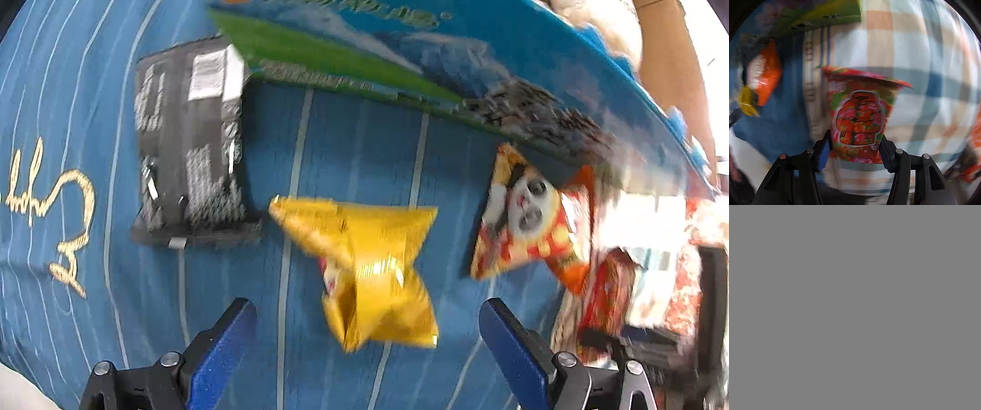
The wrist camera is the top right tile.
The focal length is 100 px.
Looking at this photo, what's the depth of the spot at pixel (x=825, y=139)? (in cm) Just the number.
9.0
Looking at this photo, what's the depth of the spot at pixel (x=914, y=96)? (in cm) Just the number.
10.7
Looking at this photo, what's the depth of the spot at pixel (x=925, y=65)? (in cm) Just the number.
8.9
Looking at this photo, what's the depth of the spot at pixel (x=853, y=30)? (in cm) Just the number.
8.9
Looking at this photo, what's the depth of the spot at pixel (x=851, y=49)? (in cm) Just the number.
9.9
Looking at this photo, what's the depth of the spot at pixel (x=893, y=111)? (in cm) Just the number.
11.8
